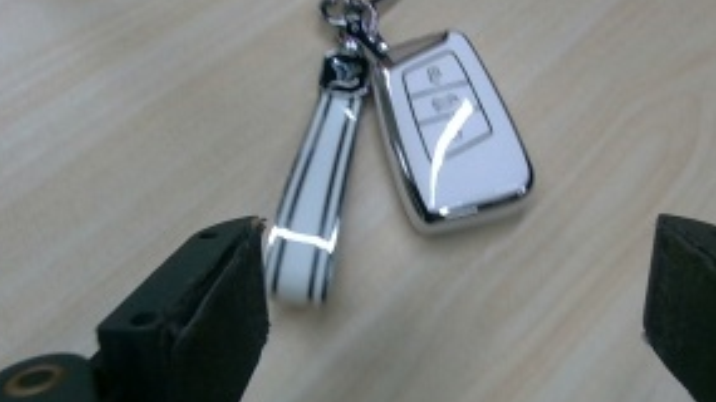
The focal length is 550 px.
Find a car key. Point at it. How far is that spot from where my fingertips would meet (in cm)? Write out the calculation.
Where the fingertips would meet: at (461, 245), depth ≈ 11.4 cm
Car key: at (453, 141), depth ≈ 16.7 cm
Ahead = object depth - fingertip depth = 16.7 - 11.4 = 5.3 cm
Right of the fingertips ≈ 0.2 cm
Down from the fingertips ≈ -2.8 cm
Total distance = √(ahead² + right² + down²) = √(5.3² + 0.2² + (-2.8)²) = 6.0 cm
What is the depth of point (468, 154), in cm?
16.5
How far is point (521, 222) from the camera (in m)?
0.175
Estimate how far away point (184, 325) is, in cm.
6.9
